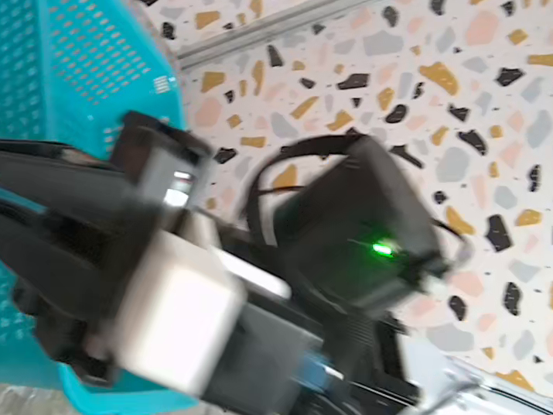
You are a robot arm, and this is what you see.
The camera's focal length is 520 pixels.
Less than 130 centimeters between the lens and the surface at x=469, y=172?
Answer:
Yep
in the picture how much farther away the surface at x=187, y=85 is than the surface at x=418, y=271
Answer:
~78.7 centimeters
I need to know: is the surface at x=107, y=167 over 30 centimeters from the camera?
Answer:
Nope
